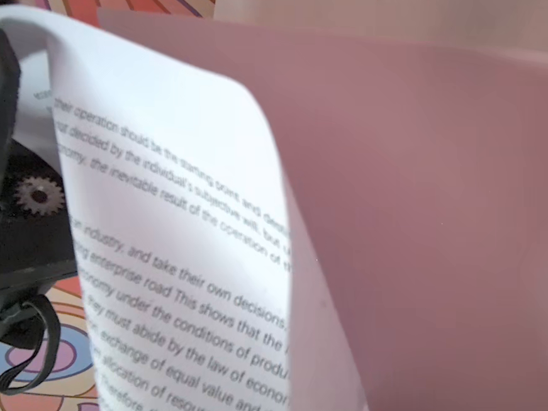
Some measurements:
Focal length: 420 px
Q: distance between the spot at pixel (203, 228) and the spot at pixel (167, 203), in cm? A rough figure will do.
1
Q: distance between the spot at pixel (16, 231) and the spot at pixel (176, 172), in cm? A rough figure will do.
13
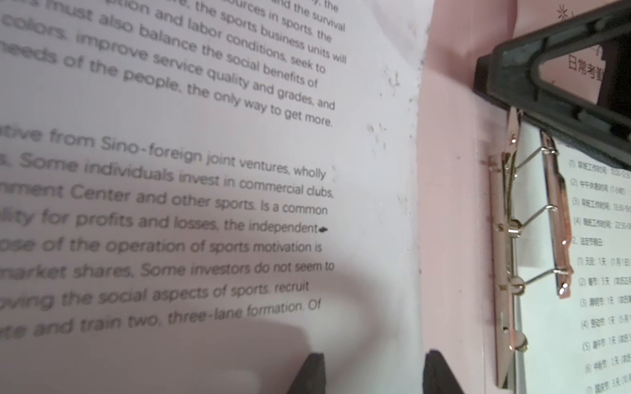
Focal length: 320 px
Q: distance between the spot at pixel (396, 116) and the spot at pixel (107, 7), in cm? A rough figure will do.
9
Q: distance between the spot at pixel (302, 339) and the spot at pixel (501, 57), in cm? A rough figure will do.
11
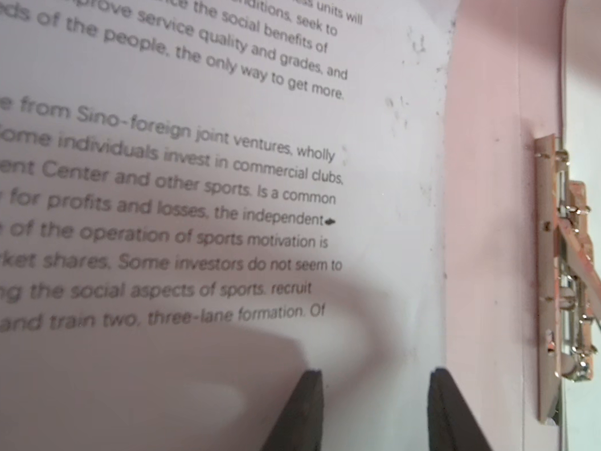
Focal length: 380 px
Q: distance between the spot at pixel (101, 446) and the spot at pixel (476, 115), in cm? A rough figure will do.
13
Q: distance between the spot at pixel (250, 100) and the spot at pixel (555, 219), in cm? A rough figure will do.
11
